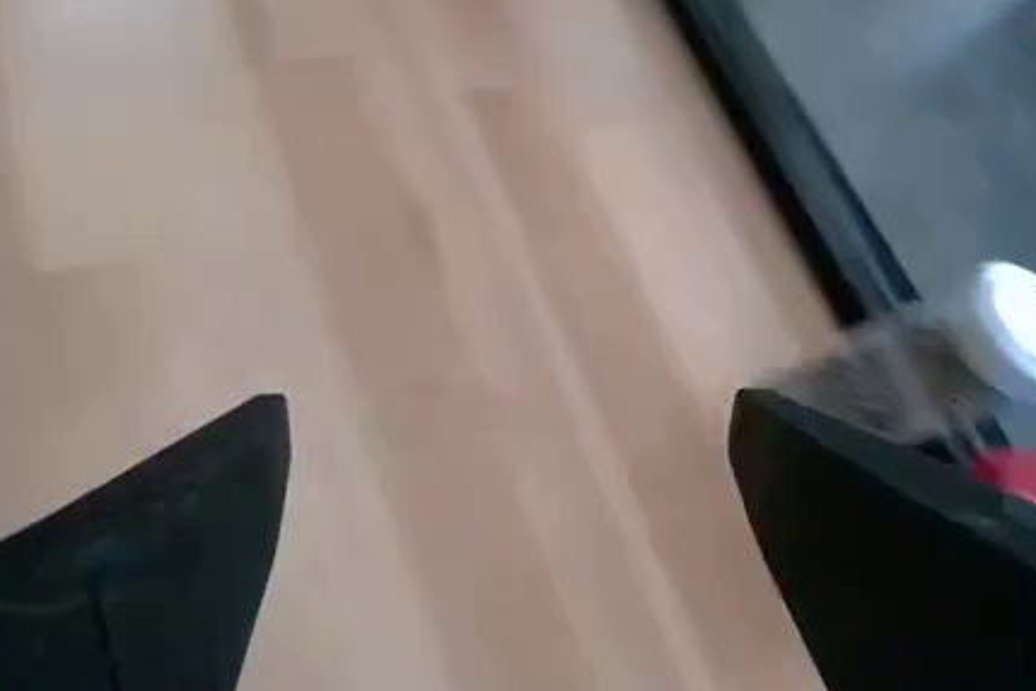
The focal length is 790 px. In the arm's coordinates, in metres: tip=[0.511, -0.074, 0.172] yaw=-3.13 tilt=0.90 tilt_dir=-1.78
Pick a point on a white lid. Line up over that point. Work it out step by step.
White lid: at (1032, 324)
Spot straight below the gripper: (318, 610)
Gap right in the image ≈ 0.213 m
Gap up in the image ≈ 0.083 m
Image right, in the arm's axes = (cos(yaw), sin(yaw)) = (cos(-3.13), sin(-3.13)) = (-1.000, -0.012)
Image up, in the arm's axes = (-sin(yaw), cos(yaw)) = (0.012, -1.000)
Move = gap right · image right + gap up · image up = 0.213 · (-1.000, -0.012) + 0.083 · (0.012, -1.000) = (-0.212, -0.086) m
New position = tip + move = (0.511, -0.074) + (-0.212, -0.086) = (0.299, -0.160) m
Length of the move = √((-0.212)² + (-0.086)²) = 0.229 m
Already lined up (within 0.02 m)? 0.229 ≥ 0.02, so no
